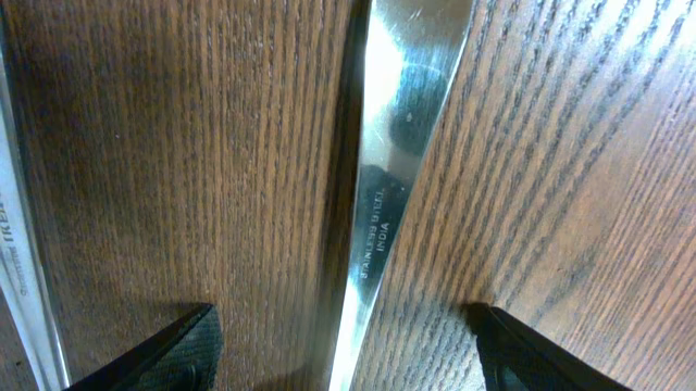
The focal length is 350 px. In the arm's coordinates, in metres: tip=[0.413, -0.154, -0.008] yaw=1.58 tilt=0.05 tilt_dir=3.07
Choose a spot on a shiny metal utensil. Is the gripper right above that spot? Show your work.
Shiny metal utensil: at (417, 27)
Spot straight below the gripper: (344, 323)
Offset right in the picture ≈ 0.014 m
Offset up in the picture ≈ 0.072 m
Picture right, in the arm's axes = (cos(yaw), sin(yaw)) = (cos(1.58), sin(1.58)) = (-0.009, 1.000)
Picture up, in the arm's axes = (-sin(yaw), cos(yaw)) = (-1.000, -0.009)
Move = offset right × picture right + offset up × picture up = 0.014 × (-0.009, 1.000) + 0.072 × (-1.000, -0.009) = (-0.072, 0.013) m
Goal = tip + move = (0.413, -0.154) + (-0.072, 0.013) = (0.341, -0.141) m
Distance to move = √((-0.072)² + 0.013²) = 0.073 m
Lined up (within 0.02 m)? 0.073 ≥ 0.02, so no
